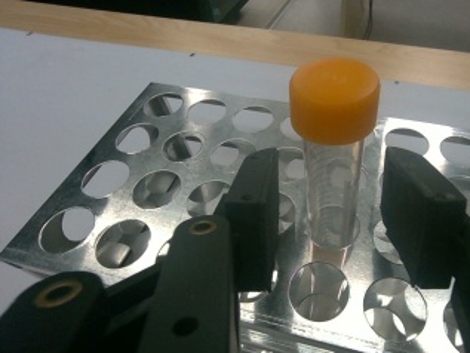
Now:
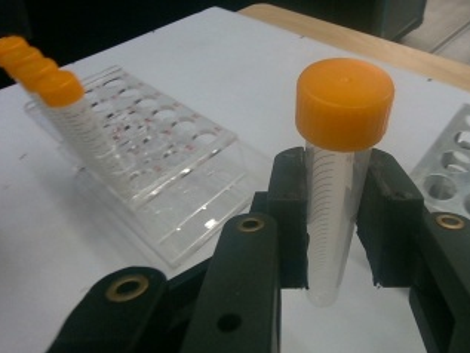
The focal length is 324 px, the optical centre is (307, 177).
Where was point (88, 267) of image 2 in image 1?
out of view
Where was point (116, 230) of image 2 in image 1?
out of view
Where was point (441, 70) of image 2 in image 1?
[216, 41]
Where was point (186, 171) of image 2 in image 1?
out of view
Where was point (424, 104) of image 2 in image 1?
[183, 88]
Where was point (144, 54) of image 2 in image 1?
out of view
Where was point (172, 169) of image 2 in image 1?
out of view
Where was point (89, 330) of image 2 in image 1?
on the gripper
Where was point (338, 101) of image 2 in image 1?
moved
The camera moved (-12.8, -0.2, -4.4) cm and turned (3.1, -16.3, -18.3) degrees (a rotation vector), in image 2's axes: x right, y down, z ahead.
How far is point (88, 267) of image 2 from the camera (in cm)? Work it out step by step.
In image 1: out of view, so can't triangulate
Depth: about 23.1 cm
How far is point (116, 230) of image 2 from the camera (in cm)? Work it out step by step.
In image 1: out of view, so can't triangulate
Depth: about 25.2 cm
